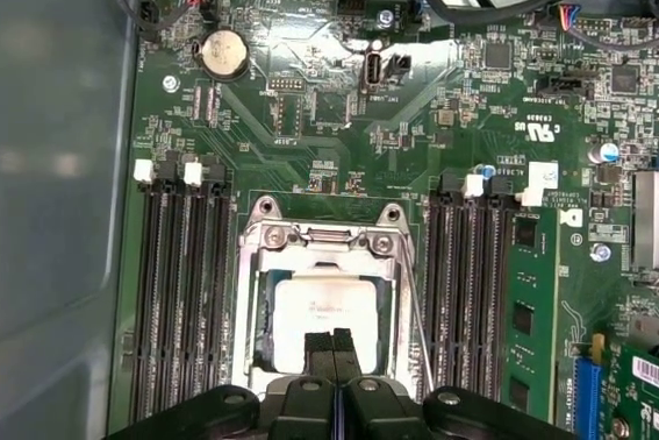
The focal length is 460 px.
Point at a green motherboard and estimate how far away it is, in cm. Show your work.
Pixel: (506, 137)
Edge pixels: (126, 211), (634, 217)
Size in the image = sqrt((634 - 126)^2 + (217 - 211)^2) = 508 px
Real size: about 22.5 cm
Depth = focal length * real size / size in the image = 460 * 22.5 / 508 = 20.4 cm
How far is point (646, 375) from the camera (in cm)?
16.6
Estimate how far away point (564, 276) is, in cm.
20.1
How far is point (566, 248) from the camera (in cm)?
20.2
